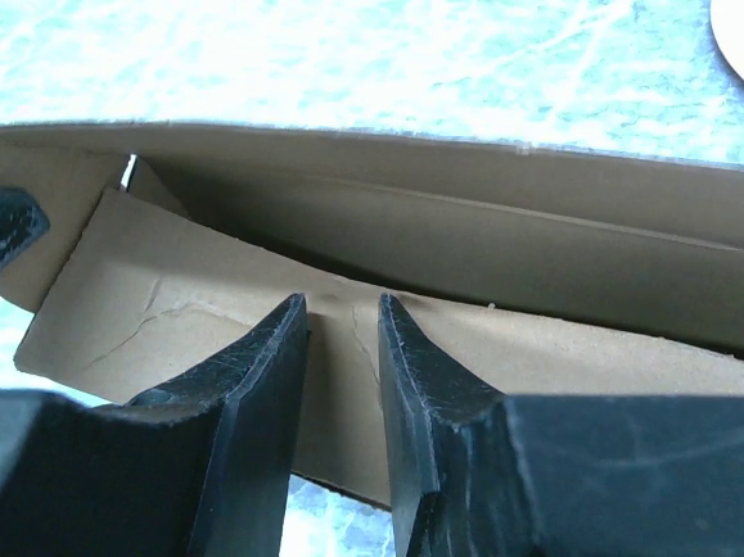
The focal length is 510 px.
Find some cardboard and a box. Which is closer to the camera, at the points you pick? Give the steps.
Cardboard: pixel (153, 290), depth ≈ 15.4 cm
Box: pixel (564, 271), depth ≈ 18.8 cm
Compare the depths: 15.4 < 18.8
Closer to the camera: cardboard
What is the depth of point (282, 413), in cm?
10.5
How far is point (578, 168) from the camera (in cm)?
14.0
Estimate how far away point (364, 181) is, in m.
0.168
